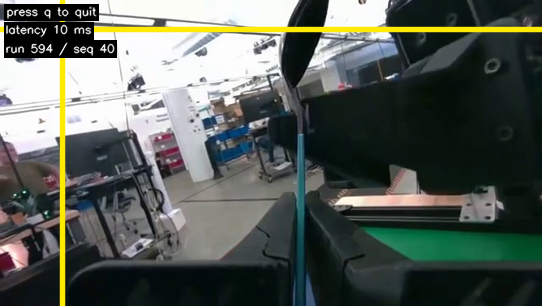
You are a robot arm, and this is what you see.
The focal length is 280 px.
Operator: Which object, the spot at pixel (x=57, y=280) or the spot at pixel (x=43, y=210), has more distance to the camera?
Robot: spot at pixel (x=43, y=210)
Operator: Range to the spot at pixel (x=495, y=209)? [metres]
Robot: 0.48
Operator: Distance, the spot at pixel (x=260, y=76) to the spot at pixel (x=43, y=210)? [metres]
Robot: 4.24
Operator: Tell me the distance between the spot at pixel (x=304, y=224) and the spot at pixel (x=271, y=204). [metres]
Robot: 3.51
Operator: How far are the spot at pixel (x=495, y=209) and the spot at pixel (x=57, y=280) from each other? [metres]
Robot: 2.50
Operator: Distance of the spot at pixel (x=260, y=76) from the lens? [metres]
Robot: 5.59
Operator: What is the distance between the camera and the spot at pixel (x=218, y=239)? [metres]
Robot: 2.95
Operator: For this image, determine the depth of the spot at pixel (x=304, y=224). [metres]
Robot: 0.09
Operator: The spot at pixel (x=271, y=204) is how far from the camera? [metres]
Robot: 3.55
